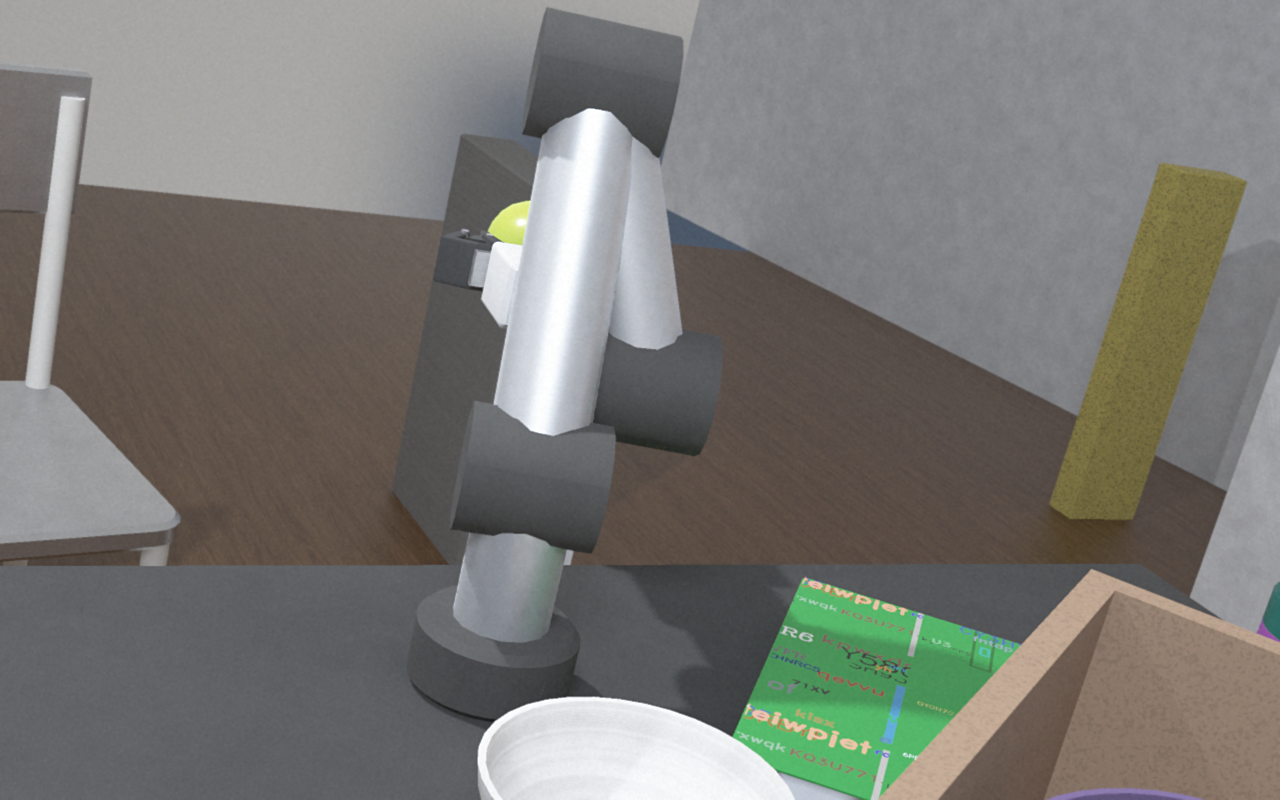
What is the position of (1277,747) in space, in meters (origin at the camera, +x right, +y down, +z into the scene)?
(0.232, 0.126, 0.639)

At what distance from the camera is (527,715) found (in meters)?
0.722

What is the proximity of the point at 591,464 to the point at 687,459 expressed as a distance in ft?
9.901

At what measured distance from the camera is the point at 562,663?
2.646 ft

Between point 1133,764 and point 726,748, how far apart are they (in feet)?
0.547

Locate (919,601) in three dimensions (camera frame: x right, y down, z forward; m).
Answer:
(0.167, 0.120, 1.050)

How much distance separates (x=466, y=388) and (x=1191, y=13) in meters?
2.495

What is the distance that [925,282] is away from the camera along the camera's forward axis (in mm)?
5241

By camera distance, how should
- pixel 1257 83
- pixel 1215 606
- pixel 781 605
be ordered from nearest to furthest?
pixel 781 605, pixel 1215 606, pixel 1257 83

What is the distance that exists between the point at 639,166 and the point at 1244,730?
1.187 feet

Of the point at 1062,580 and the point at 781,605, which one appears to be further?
the point at 1062,580

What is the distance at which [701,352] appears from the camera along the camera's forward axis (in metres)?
0.832

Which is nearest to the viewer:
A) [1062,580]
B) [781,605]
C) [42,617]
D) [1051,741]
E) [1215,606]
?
[1051,741]

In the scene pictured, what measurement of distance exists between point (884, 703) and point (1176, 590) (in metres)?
0.403

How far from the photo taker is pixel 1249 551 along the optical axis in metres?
3.288

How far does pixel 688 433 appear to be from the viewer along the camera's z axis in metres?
0.832

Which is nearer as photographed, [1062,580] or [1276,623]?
[1276,623]

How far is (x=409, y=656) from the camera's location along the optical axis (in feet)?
2.690

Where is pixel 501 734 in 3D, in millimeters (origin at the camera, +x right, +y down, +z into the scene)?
(-56, 135, 707)

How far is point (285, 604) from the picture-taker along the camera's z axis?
0.866 meters

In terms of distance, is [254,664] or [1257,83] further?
[1257,83]

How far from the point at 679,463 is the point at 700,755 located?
3016 mm

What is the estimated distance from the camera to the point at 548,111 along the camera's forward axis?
2.630ft
